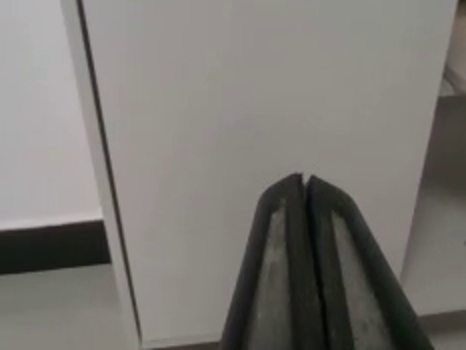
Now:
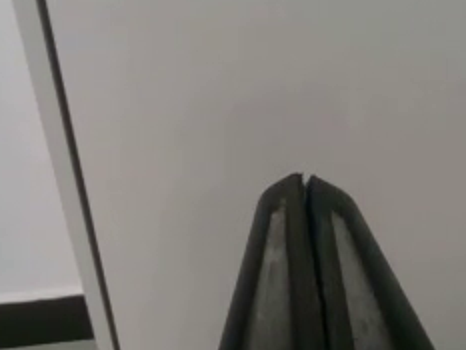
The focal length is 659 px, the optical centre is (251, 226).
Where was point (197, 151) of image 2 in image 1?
[185, 28]
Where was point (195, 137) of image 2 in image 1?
[183, 16]
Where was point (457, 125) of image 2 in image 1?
[382, 13]
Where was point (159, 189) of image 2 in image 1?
[156, 60]
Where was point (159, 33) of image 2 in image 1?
out of view
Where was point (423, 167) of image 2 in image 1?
[358, 49]
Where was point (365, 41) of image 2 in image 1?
out of view
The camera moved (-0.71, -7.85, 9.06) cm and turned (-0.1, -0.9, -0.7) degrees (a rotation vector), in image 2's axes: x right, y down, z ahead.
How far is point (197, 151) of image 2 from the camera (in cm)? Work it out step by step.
Match in image 1: (185, 28)
Lens distortion: small
Corrected for the turn = (185, 28) rotated by (0.1, 0.9, 0.7) degrees = (198, 26)
Shift in y = 26 − 151 = -125 px
Pixels from centre = 26 − 226 = -200 px
Depth = (focal length × move down − pixels from centre × move ahead) ÷ shift = (659 × (-7.85) − (-200) × 9.06) ÷ (-125) = (-5173.15 − (-1812)) ÷ (-125) = -3361.15 ÷ (-125) = 26.9 cm
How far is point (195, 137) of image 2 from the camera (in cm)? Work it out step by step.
Match in image 1: (183, 16)
Lens distortion: small
Corrected for the turn = (183, 16) rotated by (0.1, 0.9, 0.7) degrees = (196, 14)
Shift in y = 14 − 137 = -123 px
Pixels from centre = 14 − 226 = -212 px
Depth = (focal length × move down − pixels from centre × move ahead) ÷ shift = (659 × (-7.85) − (-212) × 9.06) ÷ (-123) = (-5173.15 − (-1920.72)) ÷ (-123) = -3252.43 ÷ (-123) = 26.4 cm
